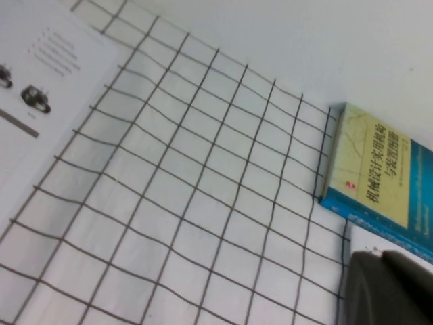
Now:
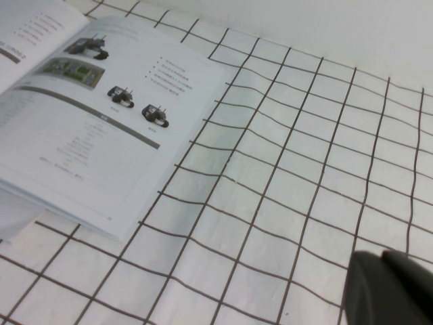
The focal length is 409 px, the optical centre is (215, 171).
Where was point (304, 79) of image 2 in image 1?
[197, 72]
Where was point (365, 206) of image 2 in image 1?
[234, 210]
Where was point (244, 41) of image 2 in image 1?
[143, 18]
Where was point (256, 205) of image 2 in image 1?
[134, 206]
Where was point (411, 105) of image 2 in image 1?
[289, 111]
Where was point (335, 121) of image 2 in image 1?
[220, 121]
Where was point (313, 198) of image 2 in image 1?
[189, 200]
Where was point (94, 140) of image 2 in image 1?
out of view
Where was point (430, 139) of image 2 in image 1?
[299, 146]
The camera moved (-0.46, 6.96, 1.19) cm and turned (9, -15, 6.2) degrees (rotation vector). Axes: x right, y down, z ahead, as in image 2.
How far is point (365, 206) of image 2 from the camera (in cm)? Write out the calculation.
In image 1: (234, 210)
Lens distortion: small
Corrected for the turn = (234, 210) rotated by (-9, 15, -6.2) degrees = (356, 272)
Parallax in y = 272 - 206 = 66 px
Pixels from centre = 272 - 171 = 101 px
Depth = (focal length × move down - pixels from centre × move ahead) / parallax = (409 × 6.96 - 101 × 1.19) / 66 = (2846.64 - 120.19) / 66 = 2726.45 / 66 = 41.3 cm
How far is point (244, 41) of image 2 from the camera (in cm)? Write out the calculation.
In image 1: (143, 18)
Lens distortion: small
Corrected for the turn = (143, 18) rotated by (-9, 15, -6.2) degrees = (240, 92)
Parallax in y = 92 - 41 = 51 px
Pixels from centre = 92 - 171 = -79 px
Depth = (focal length × move down - pixels from centre × move ahead) / parallax = (409 × 6.96 - (-79) × 1.19) / 51 = (2846.64 - (-94.01)) / 51 = 2940.65 / 51 = 57.7 cm
